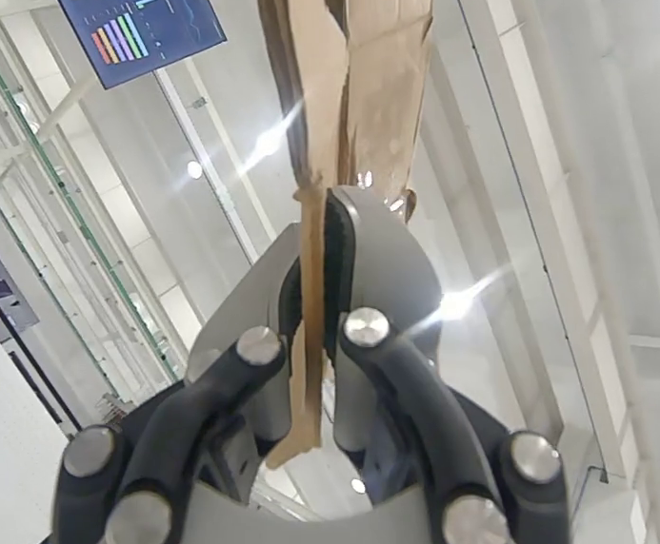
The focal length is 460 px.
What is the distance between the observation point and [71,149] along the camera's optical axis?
431.7 centimetres

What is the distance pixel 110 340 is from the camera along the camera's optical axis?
5196mm

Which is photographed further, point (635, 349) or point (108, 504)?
point (635, 349)

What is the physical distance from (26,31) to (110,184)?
5.384 ft

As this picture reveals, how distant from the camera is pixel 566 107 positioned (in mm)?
3891

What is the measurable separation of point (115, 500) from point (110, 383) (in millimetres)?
5862

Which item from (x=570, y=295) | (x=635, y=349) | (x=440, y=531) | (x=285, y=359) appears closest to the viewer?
(x=440, y=531)

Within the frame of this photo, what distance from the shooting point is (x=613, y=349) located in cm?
469.1

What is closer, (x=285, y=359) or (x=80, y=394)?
(x=285, y=359)

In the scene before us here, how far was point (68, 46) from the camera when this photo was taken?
139.41 inches

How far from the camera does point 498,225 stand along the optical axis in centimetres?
482.8

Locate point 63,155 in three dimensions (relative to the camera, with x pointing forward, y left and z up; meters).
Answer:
(4.342, 2.648, 1.165)

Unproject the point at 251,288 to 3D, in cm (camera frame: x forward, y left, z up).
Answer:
(10.1, 1.6, -0.4)

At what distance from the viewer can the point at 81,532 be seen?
6.6 centimetres

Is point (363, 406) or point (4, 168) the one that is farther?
point (4, 168)

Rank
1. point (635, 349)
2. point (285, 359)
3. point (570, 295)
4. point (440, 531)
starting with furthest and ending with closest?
point (635, 349) → point (570, 295) → point (285, 359) → point (440, 531)

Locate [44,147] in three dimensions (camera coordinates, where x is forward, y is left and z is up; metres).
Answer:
(4.238, 2.796, 1.219)

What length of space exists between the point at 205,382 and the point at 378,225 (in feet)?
0.164

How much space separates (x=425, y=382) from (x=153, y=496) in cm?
4.5

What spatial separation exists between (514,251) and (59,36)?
4.628 m

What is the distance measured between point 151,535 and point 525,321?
556.0 cm

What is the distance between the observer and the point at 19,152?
4.190 metres

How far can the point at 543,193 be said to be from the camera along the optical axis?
384.9 centimetres
